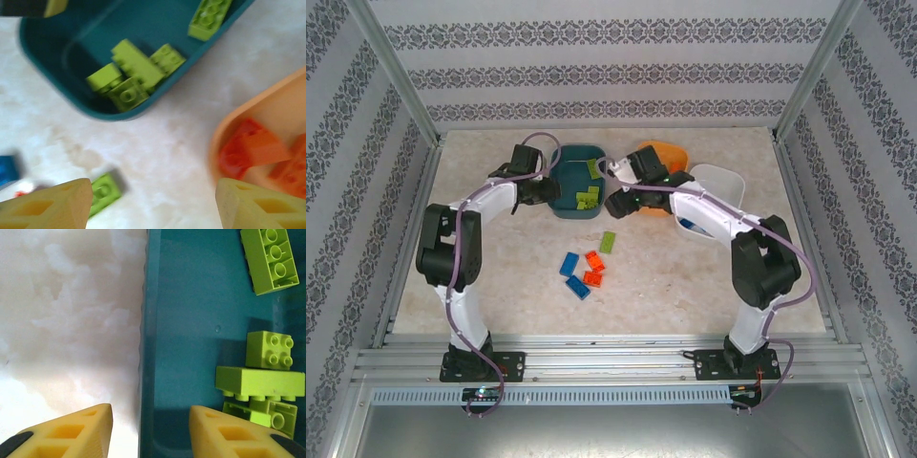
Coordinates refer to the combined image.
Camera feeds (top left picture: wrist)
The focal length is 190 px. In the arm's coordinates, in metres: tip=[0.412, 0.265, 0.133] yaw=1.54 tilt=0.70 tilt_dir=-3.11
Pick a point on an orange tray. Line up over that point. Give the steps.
Orange tray: pixel (217, 139)
Where the gripper would land: (159, 174)
Gap right in the picture ≈ 0.050 m
Gap up in the picture ≈ 0.031 m
Picture right, in the arm's axes = (cos(yaw), sin(yaw)) = (cos(1.54), sin(1.54)) = (0.031, 1.000)
Picture up, in the arm's axes = (-sin(yaw), cos(yaw)) = (-1.000, 0.031)
Move = gap right · picture right + gap up · picture up = 0.050 · (0.031, 1.000) + 0.031 · (-1.000, 0.031) = (-0.029, 0.051) m
Goal = tip + move = (0.412, 0.265) + (-0.029, 0.051) = (0.383, 0.316) m
Distance to move = √((-0.029)² + 0.051²) = 0.059 m
Lined up before the move (within 0.02 m)? 0.059 ≥ 0.02, so no
